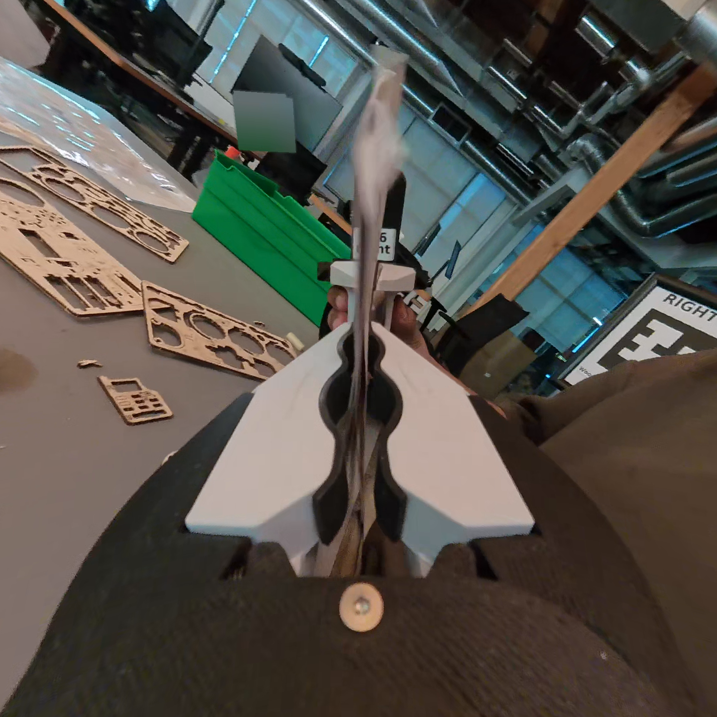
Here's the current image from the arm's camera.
- Can you tell me whether the green bin seen at (261, 224) or the grey table seen at (49, 465) is closer to the camera?
- the grey table
- Next, the distance between the thin sheet seen at (377, 135) and the green bin seen at (261, 224).
- 48.3 centimetres
- What is the true 3D distance from the grey table seen at (49, 465) to the point at (578, 124)?
- 478.5 centimetres
- Can you tell how far the thin sheet seen at (377, 135) is from the camera?
- 8.9 centimetres
- Depth estimate for the point at (680, 468), please.
- 23.8 centimetres
- what is the distance from camera to the point at (296, 209) minus the distance to the point at (240, 535)
- 64.8 centimetres
- Work out how far the point at (240, 535) is from the point at (680, 468).
- 29.6 centimetres
